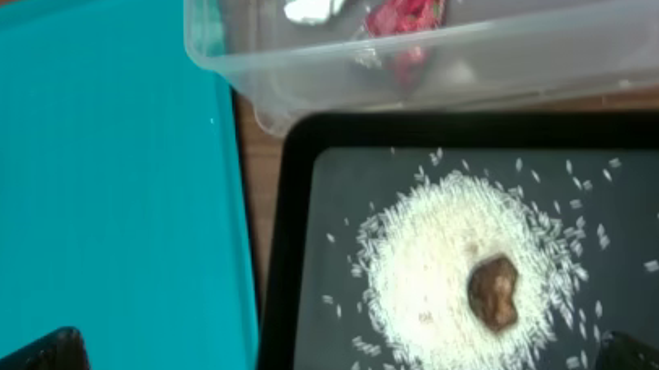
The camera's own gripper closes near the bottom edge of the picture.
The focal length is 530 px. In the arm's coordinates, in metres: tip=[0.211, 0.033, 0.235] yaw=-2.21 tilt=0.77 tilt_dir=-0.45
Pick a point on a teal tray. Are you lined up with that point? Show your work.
Teal tray: at (67, 206)
Where the gripper would land if it went straight down: (413, 346)
Offset right in the picture ≈ -0.264 m
Offset up in the picture ≈ 0.100 m
Picture right, in the arm's axes = (cos(yaw), sin(yaw)) = (cos(-2.21), sin(-2.21)) = (-0.597, -0.803)
Picture up, in the arm's axes = (-sin(yaw), cos(yaw)) = (0.803, -0.597)
Move = offset right × picture right + offset up × picture up = -0.264 × (-0.597, -0.803) + 0.100 × (0.803, -0.597) = (0.238, 0.152) m
New position = tip + move = (0.211, 0.033) + (0.238, 0.152) = (0.449, 0.185) m
Distance to move = √(0.238² + 0.152²) = 0.282 m
Lined up (within 0.02 m)? 0.282 ≥ 0.02, so no
